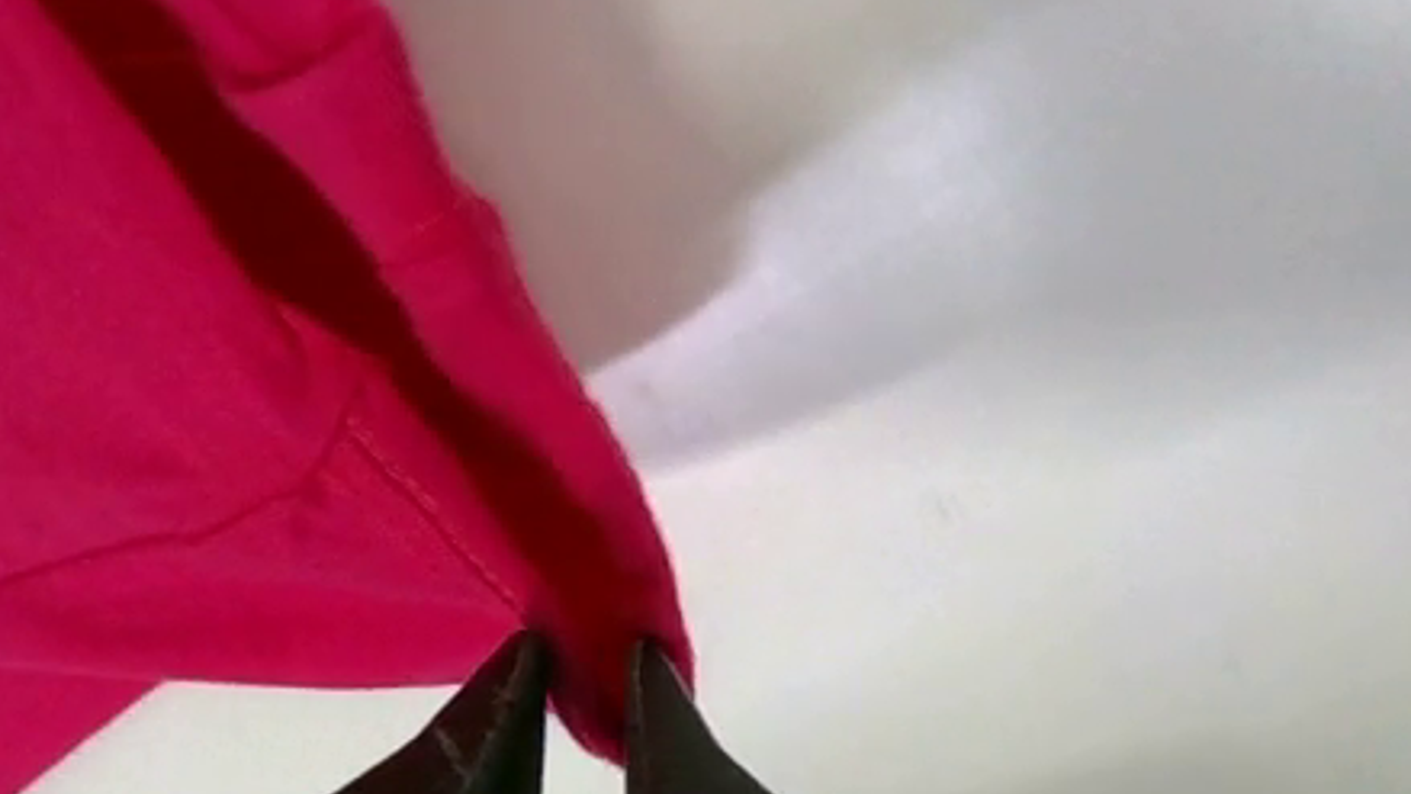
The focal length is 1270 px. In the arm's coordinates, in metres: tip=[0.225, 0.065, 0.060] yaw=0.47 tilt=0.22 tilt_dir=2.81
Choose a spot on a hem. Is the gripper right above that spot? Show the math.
Hem: at (483, 332)
Going straight down, the gripper lands at: (614, 537)
Error right in the picture ≈ -0.020 m
Error up in the picture ≈ 0.020 m
Picture right, in the arm's axes = (cos(yaw), sin(yaw)) = (cos(0.47), sin(0.47)) = (0.892, 0.453)
Picture up, in the arm's axes = (-sin(yaw), cos(yaw)) = (-0.453, 0.892)
Move = error right * picture right + error up * picture up = -0.020 * (0.892, 0.453) + 0.020 * (-0.453, 0.892) = (-0.027, 0.009) m
New position = tip + move = (0.225, 0.065) + (-0.027, 0.009) = (0.198, 0.074) m
Length of the move = sqrt((-0.027)^2 + 0.009^2) = 0.028 m
Lined up (within 0.02 m)? 0.028 >= 0.02, so no
